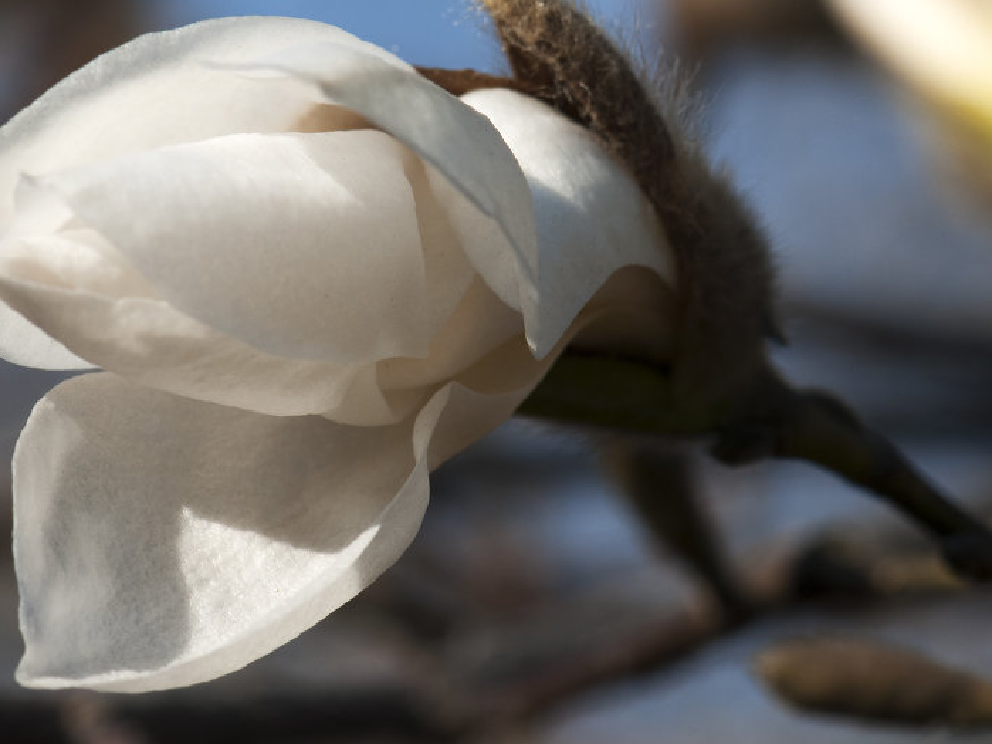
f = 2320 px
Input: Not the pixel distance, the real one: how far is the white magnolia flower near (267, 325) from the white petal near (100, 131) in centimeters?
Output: 1.5 centimetres
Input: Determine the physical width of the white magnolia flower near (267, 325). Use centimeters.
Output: 3.7 centimetres
